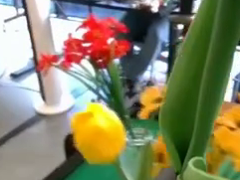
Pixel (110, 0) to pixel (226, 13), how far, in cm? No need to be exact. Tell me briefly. Around 224 cm, point to point.
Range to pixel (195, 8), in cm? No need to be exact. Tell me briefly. Approximately 105 cm.
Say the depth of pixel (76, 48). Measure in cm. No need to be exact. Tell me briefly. It's 48 cm away.
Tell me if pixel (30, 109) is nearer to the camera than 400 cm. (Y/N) Y.
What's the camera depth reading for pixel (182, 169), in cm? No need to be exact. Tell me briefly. I'd estimate 10 cm.
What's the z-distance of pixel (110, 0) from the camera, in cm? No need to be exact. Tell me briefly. About 225 cm from the camera.
